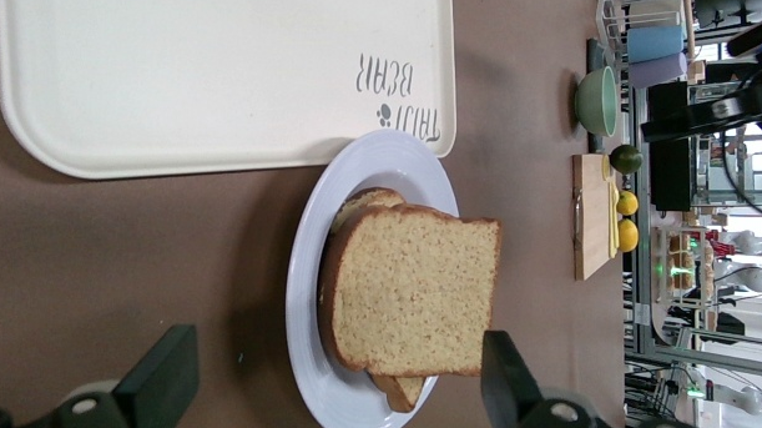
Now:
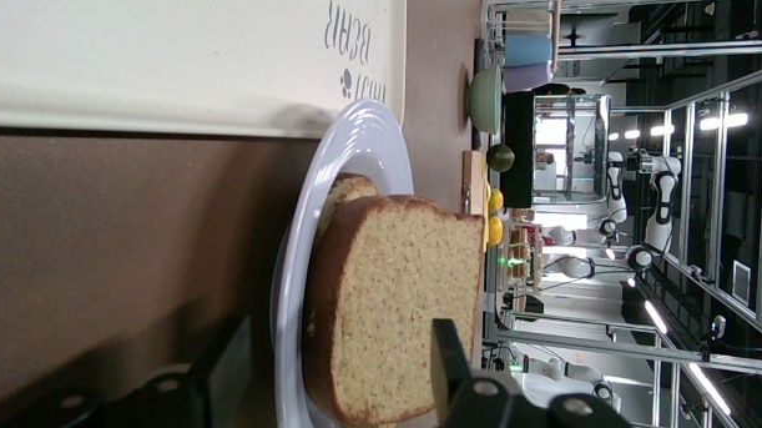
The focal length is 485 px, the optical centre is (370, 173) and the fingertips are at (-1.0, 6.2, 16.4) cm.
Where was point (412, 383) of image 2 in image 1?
[414, 350]
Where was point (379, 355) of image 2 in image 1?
[378, 323]
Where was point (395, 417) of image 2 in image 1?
[398, 373]
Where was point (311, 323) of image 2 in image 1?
[321, 295]
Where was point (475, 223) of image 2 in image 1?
[489, 226]
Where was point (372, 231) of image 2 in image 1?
[368, 231]
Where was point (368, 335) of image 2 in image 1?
[367, 307]
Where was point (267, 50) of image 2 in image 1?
[296, 105]
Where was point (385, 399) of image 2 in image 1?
[387, 357]
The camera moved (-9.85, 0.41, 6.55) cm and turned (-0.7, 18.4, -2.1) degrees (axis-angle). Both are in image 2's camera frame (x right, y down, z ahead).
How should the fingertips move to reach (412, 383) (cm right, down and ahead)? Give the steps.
Same point in image 1: (414, 350)
Lens distortion: small
With the camera's turn undone = (414, 350) rotated by (0.7, -18.4, 2.1) degrees = (250, 346)
Shift in x = 250 - 412 = -162 px
Pixels from centre = 250 - 370 = -120 px
Depth = (focal length * move right - pixels from centre * move ahead) / shift = (485 * (-9.85) - (-120) * 6.55) / (-162) = (-4777.25 - (-786)) / (-162) = -3991.25 / (-162) = 24.6 cm
Right of the camera = (x - centre x) * depth / focal length = (412 - 370) * 24.6 / 485 = 2.1 cm
Down from the camera = (y - centre y) * depth / focal length = (383 - 173) * 24.6 / 485 = 10.7 cm
Offset = (right, down, depth) - fingertips = (2.1, 10.7, 24.6) - (-1.0, 6.2, 16.4) = (3.1, 4.5, 8.2) cm
Would the fingertips close on that exact spot? no
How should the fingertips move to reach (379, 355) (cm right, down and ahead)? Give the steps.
Same point in image 1: (378, 323)
Lens distortion: small
With the camera's turn undone = (378, 323) rotated by (0.7, -18.4, 2.1) degrees = (212, 321)
Shift in x = 212 - 379 = -167 px
Pixels from centre = 212 - 370 = -158 px
Depth = (focal length * move right - pixels from centre * move ahead) / shift = (485 * (-9.85) - (-158) * 6.55) / (-167) = (-4777.25 - (-1034.9)) / (-167) = -3742.35 / (-167) = 22.4 cm
Right of the camera = (x - centre x) * depth / focal length = (379 - 370) * 22.4 / 485 = 0.4 cm
Down from the camera = (y - centre y) * depth / focal length = (355 - 173) * 22.4 / 485 = 8.4 cm
Offset = (right, down, depth) - fingertips = (0.4, 8.4, 22.4) - (-1.0, 6.2, 16.4) = (1.4, 2.2, 6.0) cm
Would the fingertips close on that exact spot? no
